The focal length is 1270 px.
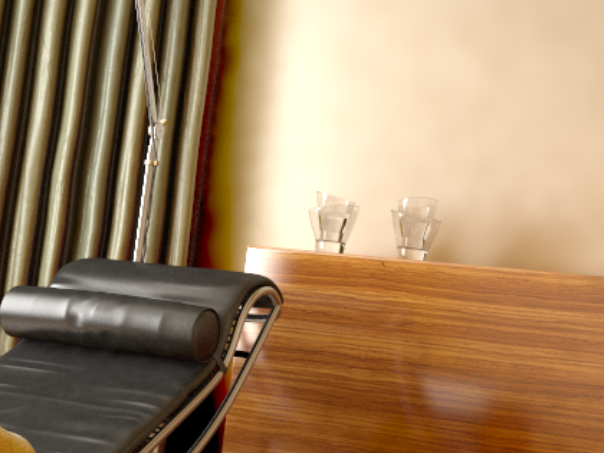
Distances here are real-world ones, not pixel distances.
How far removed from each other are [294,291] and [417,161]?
659 mm

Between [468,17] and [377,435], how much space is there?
54.4 inches

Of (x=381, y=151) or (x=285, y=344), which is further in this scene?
(x=381, y=151)

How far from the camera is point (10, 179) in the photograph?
4104 millimetres

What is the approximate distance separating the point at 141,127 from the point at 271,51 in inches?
21.3

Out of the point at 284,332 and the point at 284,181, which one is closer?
the point at 284,332

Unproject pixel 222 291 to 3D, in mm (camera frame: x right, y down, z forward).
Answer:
(-193, 158, 3133)

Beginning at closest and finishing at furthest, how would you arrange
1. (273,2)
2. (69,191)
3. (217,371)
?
1. (217,371)
2. (69,191)
3. (273,2)

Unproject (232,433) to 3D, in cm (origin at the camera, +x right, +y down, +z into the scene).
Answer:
(-20, 60, 373)

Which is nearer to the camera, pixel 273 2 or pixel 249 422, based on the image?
pixel 249 422

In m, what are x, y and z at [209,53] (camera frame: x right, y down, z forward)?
(-0.30, -0.57, 4.21)

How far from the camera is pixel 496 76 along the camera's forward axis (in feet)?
13.0

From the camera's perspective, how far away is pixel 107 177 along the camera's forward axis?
410 cm

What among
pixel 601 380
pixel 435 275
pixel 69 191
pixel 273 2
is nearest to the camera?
pixel 601 380

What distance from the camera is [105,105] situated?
13.4ft

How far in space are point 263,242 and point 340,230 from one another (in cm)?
53

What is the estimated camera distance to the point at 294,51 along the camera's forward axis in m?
4.31

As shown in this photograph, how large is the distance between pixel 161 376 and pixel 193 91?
143 cm

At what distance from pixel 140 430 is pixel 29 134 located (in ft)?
5.12

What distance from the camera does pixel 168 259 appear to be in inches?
163

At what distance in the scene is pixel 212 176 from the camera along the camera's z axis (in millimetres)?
4392

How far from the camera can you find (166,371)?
3012 mm

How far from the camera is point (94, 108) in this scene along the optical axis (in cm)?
413
